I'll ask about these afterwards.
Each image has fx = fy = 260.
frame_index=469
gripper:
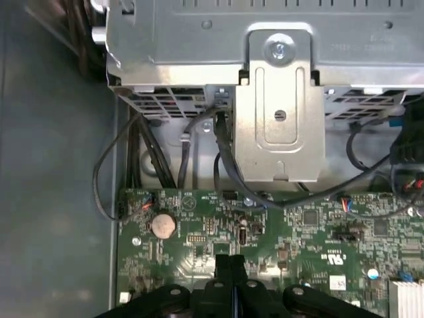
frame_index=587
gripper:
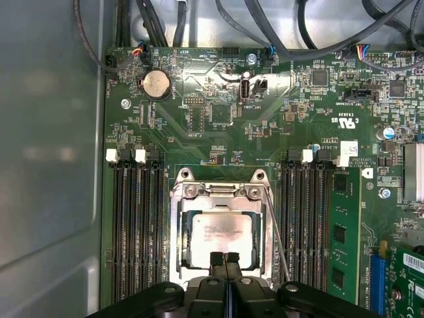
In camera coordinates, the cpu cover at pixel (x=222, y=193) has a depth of 7.5 in.
